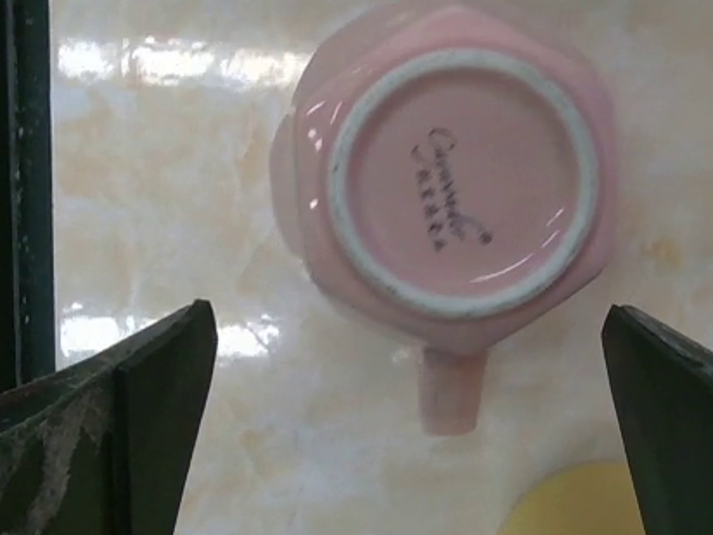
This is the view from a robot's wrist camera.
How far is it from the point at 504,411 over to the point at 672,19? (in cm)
About 14.7 cm.
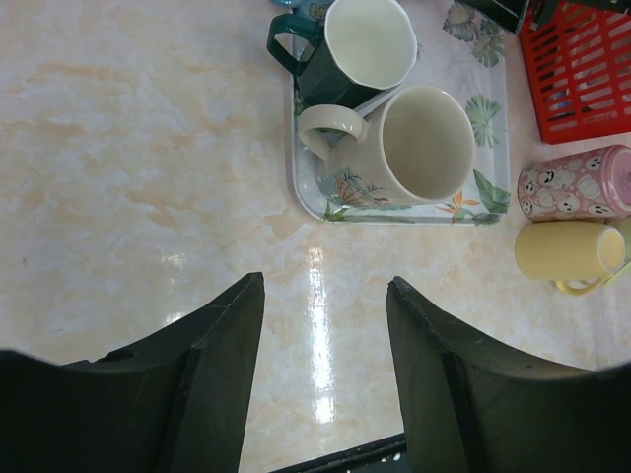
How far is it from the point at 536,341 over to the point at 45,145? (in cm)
About 61.9 cm.
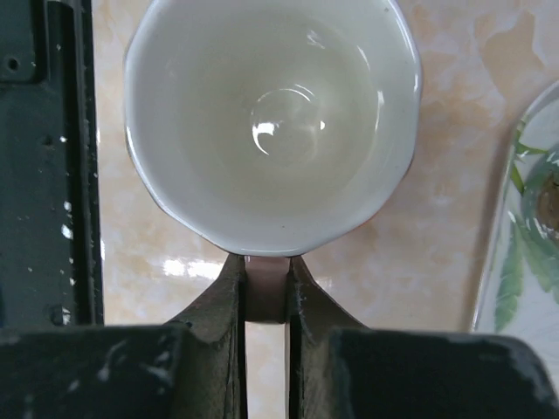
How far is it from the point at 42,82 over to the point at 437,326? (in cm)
About 29.5 cm.
